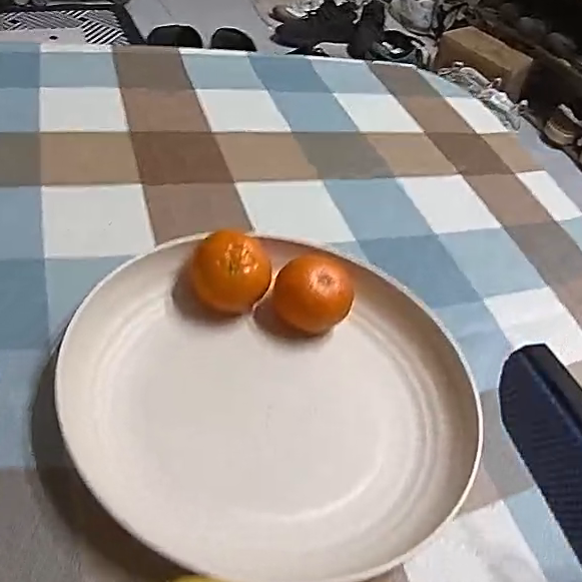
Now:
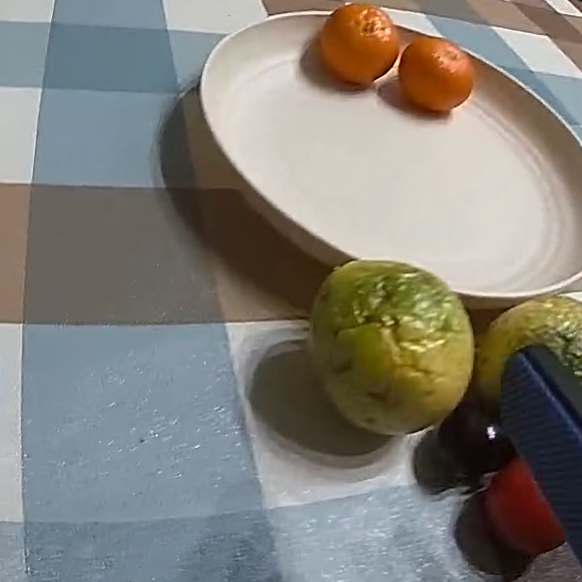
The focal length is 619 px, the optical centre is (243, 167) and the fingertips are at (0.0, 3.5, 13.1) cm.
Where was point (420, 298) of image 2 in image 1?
out of view
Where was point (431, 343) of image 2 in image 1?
out of view
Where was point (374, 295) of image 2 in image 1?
out of view
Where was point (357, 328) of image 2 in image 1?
out of view
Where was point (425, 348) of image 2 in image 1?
out of view
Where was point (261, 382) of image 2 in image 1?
out of view
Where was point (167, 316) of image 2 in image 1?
out of view
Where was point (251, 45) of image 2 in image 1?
[118, 292]
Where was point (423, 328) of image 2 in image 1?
out of view
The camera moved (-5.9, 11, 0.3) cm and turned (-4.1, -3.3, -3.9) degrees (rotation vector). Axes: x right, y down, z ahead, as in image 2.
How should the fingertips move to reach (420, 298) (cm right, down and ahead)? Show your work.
Same point in image 1: out of view, so can't triangulate
Depth by eye: about 18.1 cm
Right of the camera: about 5.4 cm
Down from the camera: about 4.0 cm
Offset = (right, down, depth) - fingertips = (5.4, 4.0, 18.1) - (0.0, 3.5, 13.1) = (5.4, 0.5, 5.0) cm
Between the fingers? no
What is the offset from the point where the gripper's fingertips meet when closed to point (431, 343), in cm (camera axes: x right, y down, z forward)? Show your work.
Same point in image 1: out of view, so can't triangulate
Depth by eye: about 17.3 cm
Right of the camera: about 5.6 cm
Down from the camera: about 5.3 cm
Offset = (right, down, depth) - fingertips = (5.6, 5.3, 17.3) - (0.0, 3.5, 13.1) = (5.6, 1.8, 4.2) cm
Between the fingers? no
